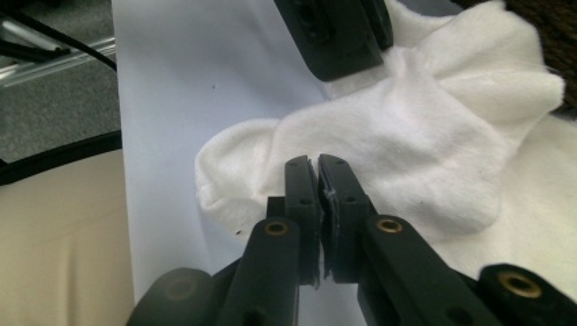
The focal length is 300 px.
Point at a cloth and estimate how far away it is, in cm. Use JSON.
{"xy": [427, 132], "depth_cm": 8.5}
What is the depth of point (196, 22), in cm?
16.8
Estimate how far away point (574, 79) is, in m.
0.113
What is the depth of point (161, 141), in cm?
13.5
